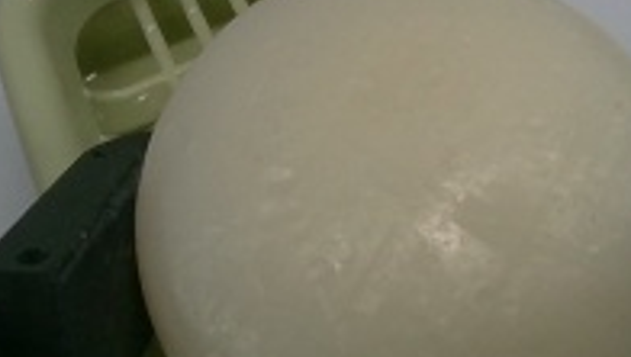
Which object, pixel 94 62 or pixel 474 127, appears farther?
pixel 94 62

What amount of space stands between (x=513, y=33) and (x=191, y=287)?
0.043 m

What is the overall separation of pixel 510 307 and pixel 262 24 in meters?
0.041

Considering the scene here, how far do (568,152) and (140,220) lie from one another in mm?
46

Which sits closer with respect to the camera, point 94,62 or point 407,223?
point 407,223

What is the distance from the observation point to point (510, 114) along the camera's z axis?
0.230 ft

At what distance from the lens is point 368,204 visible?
0.068 metres

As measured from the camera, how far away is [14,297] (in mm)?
66

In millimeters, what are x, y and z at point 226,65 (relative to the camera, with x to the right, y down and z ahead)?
(-10, -13, 79)

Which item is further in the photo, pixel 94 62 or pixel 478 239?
pixel 94 62

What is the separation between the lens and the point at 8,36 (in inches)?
4.48

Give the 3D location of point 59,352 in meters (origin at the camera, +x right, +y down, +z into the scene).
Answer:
(-0.024, 0.016, 0.068)

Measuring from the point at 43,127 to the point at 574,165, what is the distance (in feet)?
0.259

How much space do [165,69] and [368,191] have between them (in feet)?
0.238

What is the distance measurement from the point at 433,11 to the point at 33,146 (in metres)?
0.066

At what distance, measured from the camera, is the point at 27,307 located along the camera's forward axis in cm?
6.6

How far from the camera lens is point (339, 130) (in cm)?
7.1

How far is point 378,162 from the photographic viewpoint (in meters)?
0.069

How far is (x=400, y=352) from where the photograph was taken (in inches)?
2.54

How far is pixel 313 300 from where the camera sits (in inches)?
2.62

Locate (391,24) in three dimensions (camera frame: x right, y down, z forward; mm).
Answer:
(8, -17, 76)
